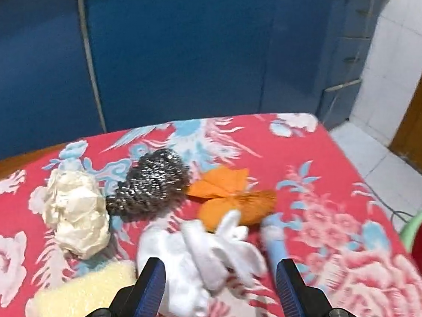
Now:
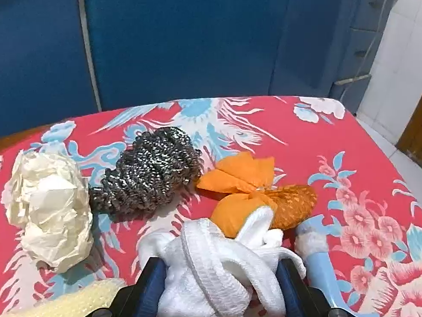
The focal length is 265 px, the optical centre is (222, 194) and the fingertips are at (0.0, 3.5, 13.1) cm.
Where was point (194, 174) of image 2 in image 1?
[185, 184]
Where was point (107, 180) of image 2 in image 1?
[119, 190]
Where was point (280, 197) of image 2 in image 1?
[246, 200]
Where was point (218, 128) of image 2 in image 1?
[205, 145]
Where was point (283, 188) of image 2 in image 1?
[250, 193]
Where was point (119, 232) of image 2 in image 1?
[129, 229]
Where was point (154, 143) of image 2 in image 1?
[154, 162]
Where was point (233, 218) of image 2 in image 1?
[212, 218]
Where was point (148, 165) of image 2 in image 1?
[150, 179]
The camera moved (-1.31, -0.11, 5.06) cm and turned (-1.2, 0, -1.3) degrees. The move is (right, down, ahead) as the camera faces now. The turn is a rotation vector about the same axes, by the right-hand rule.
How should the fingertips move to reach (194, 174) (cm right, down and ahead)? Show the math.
In image 1: (185, 184)
Lens distortion: small
Without the rotation = (185, 184) rotated by (1.2, 0, 1.3) degrees = (185, 178)
Parallax in x = 185 - 194 = -9 px, too small to triangulate
Depth by eye: about 15.4 cm
Right of the camera = (x - centre x) * depth / focal length = (194 - 222) * 15.4 / 265 = -1.6 cm
Down from the camera = (y - centre y) * depth / focal length = (174 - 194) * 15.4 / 265 = -1.2 cm
From the fingertips = (right, down, depth) - fingertips = (-1.6, -1.2, 15.4) - (0.0, 3.5, 13.1) = (-1.6, -4.7, 2.3) cm
Would closing now pinch that exact spot? no
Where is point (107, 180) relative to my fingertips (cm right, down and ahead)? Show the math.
In image 1: (119, 190)
Lens distortion: small
Without the rotation = (119, 190) rotated by (1.2, 0, 1.3) degrees = (119, 182)
Parallax in x = 119 - 107 = 12 px
Pixels from centre = 119 - 222 = -103 px
Depth = (focal length * move right - pixels from centre * move ahead) / parallax = (265 * (-1.31) - (-103) * 5.06) / 12 = (-347.15 - (-521.18)) / 12 = 174.03 / 12 = 14.5 cm
Right of the camera: about -6.8 cm
Down from the camera: about -0.8 cm
From the fingertips = (right, down, depth) - fingertips = (-6.8, -0.8, 14.5) - (0.0, 3.5, 13.1) = (-6.8, -4.3, 1.4) cm
Would closing now pinch that exact spot? no
